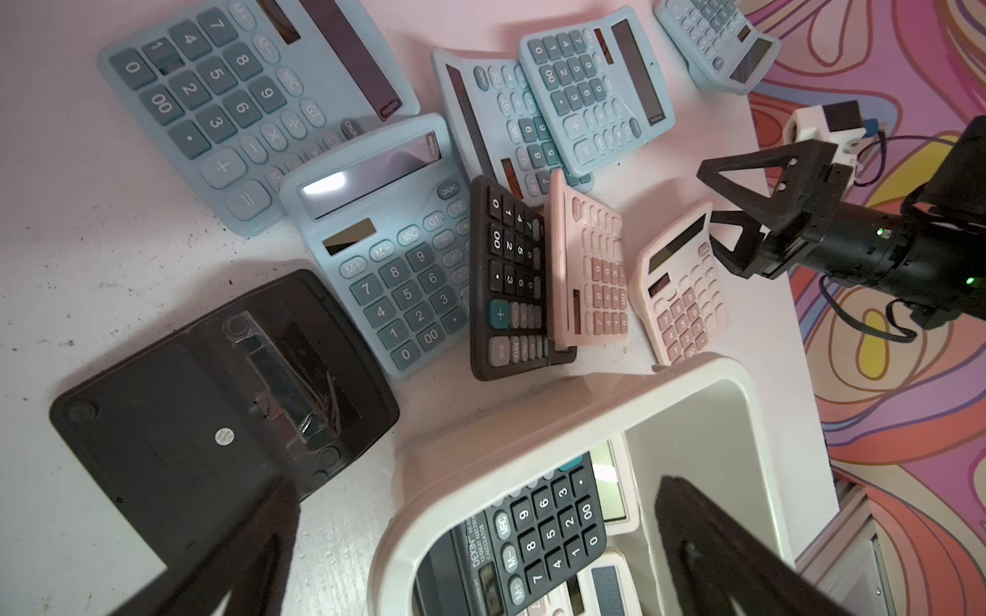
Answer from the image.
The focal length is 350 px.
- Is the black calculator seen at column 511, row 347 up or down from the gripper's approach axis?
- down
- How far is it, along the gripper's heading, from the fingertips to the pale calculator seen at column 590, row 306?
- 7.3 inches
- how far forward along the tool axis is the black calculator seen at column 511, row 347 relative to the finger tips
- 4.9 inches
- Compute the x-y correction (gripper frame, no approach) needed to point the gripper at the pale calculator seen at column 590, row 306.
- 3.1 inches to the right / 1.6 inches down
